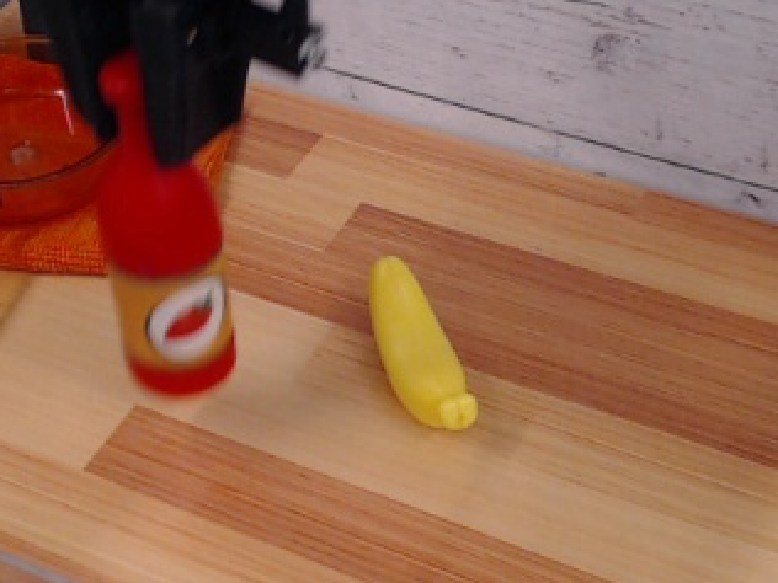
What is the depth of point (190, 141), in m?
0.363
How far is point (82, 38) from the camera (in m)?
0.363
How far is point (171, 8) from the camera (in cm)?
33.4
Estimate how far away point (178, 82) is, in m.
0.346
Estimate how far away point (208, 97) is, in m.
0.369
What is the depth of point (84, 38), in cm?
36.4
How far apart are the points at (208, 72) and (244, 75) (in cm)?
0.9
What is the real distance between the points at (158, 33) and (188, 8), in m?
0.011
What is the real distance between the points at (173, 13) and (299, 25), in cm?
2.8
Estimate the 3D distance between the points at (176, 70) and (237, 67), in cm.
2.8
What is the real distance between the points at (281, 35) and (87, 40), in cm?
6.1
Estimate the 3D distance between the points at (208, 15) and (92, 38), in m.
0.040
